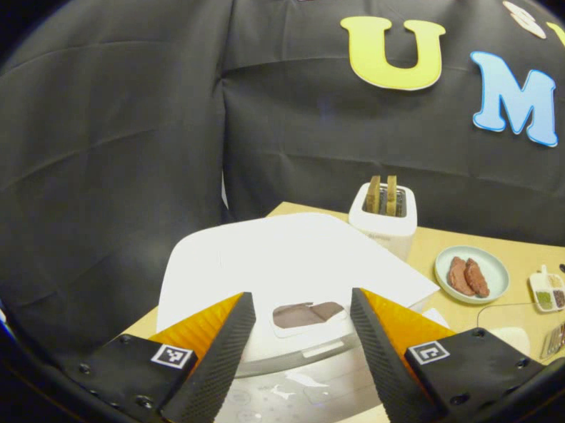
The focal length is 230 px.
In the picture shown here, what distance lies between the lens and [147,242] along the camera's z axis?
2.515 feet

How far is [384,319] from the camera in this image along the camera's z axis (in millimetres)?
104

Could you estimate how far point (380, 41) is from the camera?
1.547 ft

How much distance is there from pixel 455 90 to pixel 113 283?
139.2 centimetres

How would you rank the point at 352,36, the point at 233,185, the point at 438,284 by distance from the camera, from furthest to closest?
the point at 233,185 > the point at 352,36 > the point at 438,284

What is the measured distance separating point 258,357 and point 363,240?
19.5cm

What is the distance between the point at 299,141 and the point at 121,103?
2.153 ft

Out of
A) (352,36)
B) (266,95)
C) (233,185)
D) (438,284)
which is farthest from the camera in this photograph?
(233,185)

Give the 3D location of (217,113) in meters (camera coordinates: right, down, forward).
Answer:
(-0.287, -0.470, 0.868)

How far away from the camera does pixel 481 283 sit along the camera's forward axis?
337mm

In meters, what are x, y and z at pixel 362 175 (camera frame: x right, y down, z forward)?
(0.272, -0.139, 0.733)

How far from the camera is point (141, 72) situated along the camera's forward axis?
1.736 feet

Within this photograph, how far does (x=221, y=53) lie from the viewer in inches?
29.28

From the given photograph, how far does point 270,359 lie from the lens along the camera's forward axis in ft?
0.371

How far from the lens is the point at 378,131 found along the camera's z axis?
634 millimetres

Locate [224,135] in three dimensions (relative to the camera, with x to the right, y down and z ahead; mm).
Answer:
(-260, -374, 932)

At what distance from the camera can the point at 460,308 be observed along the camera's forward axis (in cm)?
32.7

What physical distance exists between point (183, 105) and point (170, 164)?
26.6 cm

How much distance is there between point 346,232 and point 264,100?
71.9 centimetres

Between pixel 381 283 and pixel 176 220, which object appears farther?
pixel 176 220

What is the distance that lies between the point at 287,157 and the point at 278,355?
79.1cm

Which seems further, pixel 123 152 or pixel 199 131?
pixel 199 131
